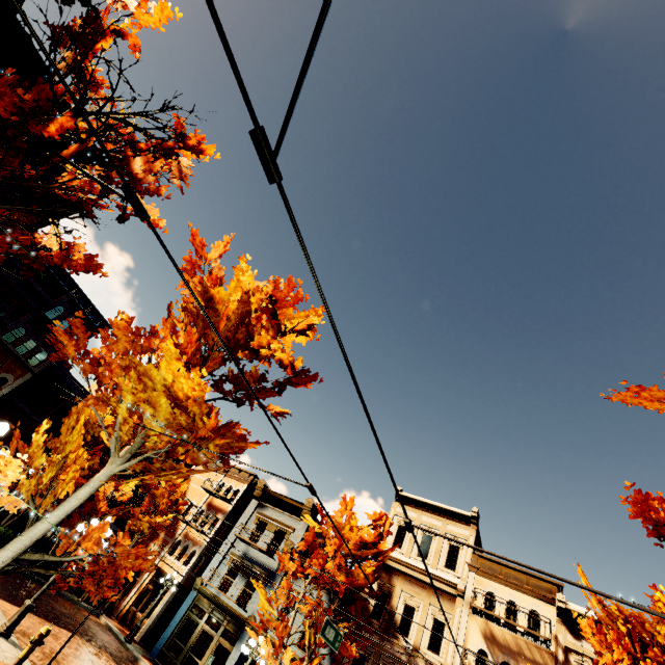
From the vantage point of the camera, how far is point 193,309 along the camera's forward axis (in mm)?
8047

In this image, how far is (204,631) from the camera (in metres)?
20.1

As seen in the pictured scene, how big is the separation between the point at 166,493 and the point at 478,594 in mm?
20017

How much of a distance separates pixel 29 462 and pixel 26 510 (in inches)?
702

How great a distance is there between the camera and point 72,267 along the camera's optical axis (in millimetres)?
6000

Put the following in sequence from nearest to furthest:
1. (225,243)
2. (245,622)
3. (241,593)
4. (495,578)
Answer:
(225,243)
(495,578)
(245,622)
(241,593)

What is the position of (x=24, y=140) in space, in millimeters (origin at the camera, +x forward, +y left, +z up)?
(6035, 5592, 3480)

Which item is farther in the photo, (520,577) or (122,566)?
(520,577)

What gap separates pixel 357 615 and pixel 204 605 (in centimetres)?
1097

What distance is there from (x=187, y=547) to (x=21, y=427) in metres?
14.6

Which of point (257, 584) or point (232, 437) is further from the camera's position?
point (257, 584)

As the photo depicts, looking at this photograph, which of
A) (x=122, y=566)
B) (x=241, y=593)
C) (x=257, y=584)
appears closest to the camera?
(x=122, y=566)

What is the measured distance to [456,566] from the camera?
18859 mm

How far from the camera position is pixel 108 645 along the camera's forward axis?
16.8m

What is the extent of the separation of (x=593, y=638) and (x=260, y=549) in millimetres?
17818

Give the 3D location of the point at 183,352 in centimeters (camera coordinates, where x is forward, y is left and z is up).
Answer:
(822, 369, -50)

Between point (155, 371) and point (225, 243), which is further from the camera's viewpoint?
point (225, 243)

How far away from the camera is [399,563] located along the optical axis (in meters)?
19.7

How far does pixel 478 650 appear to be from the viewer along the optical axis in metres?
16.0

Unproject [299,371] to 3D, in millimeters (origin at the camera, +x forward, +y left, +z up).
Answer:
(8828, 869, -1035)

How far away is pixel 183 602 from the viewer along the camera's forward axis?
77.7ft

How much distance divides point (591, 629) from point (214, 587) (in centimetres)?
1947

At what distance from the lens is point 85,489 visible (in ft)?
21.7
